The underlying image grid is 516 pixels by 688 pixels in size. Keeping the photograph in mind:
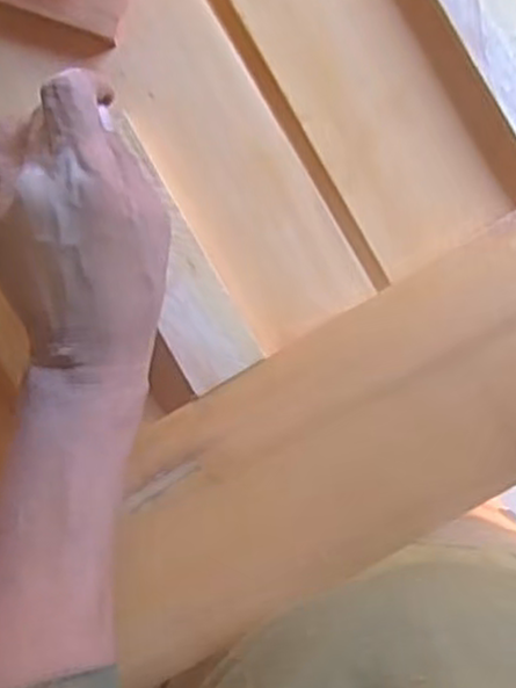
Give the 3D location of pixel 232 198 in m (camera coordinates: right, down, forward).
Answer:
(-0.015, -0.079, 0.467)

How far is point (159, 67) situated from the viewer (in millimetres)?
469

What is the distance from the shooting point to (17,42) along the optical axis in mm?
472

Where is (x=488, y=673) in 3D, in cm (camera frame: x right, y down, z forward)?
(8.2, 11.8, 29.8)

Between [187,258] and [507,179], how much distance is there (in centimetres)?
17.6

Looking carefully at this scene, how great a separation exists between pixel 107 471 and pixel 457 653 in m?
0.177

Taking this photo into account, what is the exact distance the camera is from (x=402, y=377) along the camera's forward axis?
1.490 ft

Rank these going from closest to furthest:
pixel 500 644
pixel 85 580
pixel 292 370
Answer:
pixel 500 644 → pixel 85 580 → pixel 292 370

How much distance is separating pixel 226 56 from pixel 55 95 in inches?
4.63

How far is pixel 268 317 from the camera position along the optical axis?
0.467 meters

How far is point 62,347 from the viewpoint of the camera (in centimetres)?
40.1

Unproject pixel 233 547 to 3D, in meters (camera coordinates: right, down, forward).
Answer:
(-0.014, 0.112, 0.455)

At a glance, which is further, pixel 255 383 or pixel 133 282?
pixel 255 383

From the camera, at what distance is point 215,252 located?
46.6 cm

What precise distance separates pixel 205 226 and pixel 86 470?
0.155 metres

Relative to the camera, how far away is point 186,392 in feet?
1.486

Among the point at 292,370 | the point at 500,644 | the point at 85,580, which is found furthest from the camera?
the point at 292,370

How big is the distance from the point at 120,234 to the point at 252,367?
0.351 feet

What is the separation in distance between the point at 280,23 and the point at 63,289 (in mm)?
195

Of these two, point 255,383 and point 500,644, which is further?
point 255,383

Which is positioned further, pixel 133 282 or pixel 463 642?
pixel 133 282

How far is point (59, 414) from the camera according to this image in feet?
1.283

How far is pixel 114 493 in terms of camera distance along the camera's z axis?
15.61 inches
